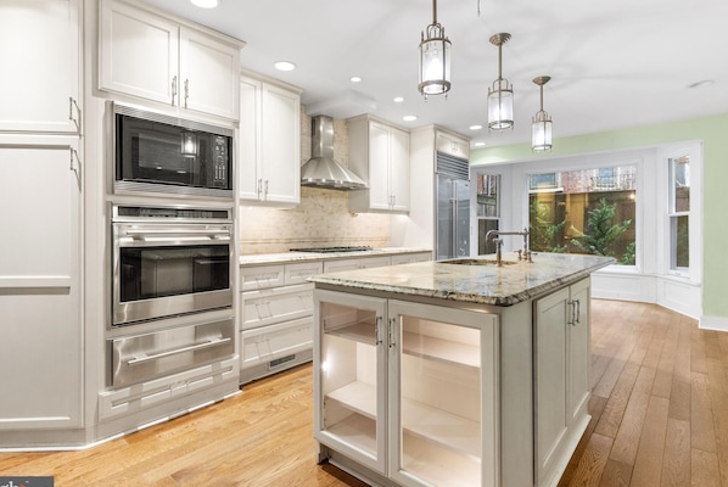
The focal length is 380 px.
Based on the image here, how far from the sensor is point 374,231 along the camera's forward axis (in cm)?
525

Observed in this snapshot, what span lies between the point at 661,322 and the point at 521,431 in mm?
4783

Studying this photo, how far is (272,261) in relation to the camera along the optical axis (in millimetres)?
3040

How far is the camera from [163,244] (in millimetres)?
2371

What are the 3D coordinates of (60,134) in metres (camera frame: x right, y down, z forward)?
(-1.65, -0.59, 2.07)

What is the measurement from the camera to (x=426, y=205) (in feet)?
16.6

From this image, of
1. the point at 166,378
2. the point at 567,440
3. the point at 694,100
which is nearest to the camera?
the point at 567,440

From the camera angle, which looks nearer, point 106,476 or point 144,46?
point 106,476

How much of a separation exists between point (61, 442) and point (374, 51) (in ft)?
10.7

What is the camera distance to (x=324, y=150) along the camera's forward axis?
13.8 feet

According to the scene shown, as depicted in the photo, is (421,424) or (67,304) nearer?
(421,424)

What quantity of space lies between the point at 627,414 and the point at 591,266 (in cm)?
109

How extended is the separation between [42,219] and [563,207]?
7.30 m

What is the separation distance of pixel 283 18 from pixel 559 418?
2.84m

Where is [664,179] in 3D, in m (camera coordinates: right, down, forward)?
(4.48, -0.95, 5.81)

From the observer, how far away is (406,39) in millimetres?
2834

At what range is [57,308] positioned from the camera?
2092 millimetres

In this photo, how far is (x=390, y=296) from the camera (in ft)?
5.30

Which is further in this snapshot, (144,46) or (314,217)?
(314,217)

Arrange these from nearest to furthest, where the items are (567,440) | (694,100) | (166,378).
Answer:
(567,440), (166,378), (694,100)

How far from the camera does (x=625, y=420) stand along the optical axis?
8.00ft

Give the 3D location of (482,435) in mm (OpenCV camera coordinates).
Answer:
(423, 684, 1380)

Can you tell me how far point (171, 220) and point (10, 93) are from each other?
1.01 meters
